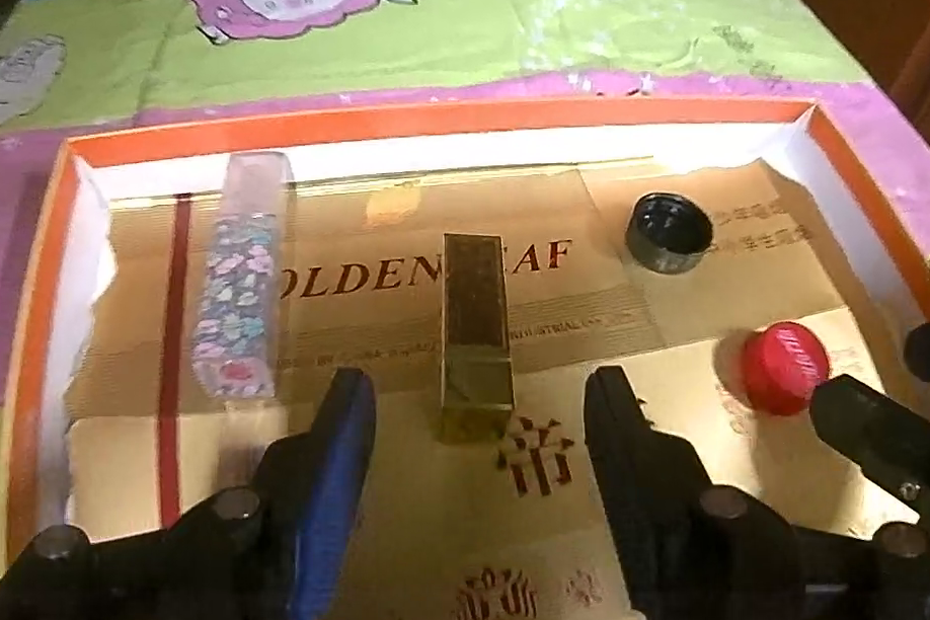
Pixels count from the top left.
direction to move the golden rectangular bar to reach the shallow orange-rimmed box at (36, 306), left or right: left
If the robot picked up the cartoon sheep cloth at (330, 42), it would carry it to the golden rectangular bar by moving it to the right in the frame.
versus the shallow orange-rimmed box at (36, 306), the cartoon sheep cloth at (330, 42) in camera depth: farther
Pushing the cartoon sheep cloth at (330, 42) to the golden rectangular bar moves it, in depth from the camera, closer
